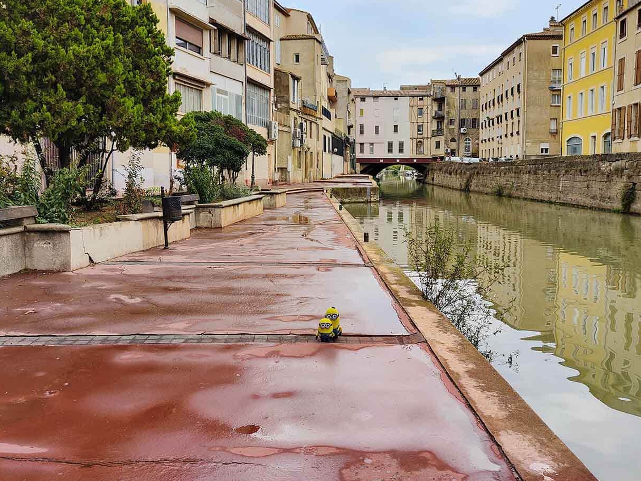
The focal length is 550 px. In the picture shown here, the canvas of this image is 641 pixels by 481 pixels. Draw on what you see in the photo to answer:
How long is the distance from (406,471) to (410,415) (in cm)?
62

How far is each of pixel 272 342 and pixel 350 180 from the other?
1761 inches

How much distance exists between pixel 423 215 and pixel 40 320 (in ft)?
77.5

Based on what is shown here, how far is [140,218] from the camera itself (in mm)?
9884

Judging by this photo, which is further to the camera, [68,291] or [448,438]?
[68,291]

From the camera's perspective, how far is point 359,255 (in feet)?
32.3

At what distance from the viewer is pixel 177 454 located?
3027 millimetres

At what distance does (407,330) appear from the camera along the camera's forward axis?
5213mm

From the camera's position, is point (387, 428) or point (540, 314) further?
point (540, 314)

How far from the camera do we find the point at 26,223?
25.6 feet

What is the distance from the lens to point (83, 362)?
14.3 ft

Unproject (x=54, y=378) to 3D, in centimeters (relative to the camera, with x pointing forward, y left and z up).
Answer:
(407, 188, -97)

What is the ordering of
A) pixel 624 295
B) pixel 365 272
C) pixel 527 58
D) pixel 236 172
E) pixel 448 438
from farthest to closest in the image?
1. pixel 527 58
2. pixel 236 172
3. pixel 624 295
4. pixel 365 272
5. pixel 448 438

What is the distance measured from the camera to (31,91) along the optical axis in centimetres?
922

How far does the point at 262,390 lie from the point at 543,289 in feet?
26.1

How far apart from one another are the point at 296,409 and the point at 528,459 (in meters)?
1.39

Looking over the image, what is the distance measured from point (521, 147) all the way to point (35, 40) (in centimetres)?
4818

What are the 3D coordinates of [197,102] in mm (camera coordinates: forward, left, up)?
(24760, 5486, 6186)

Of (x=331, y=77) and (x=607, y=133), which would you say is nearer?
(x=607, y=133)

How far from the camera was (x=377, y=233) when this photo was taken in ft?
63.4

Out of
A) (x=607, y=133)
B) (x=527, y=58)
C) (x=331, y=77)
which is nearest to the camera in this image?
(x=607, y=133)

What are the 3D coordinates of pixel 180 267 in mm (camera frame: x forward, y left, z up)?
(8374, 2079, -400)

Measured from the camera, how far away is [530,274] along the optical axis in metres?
11.8
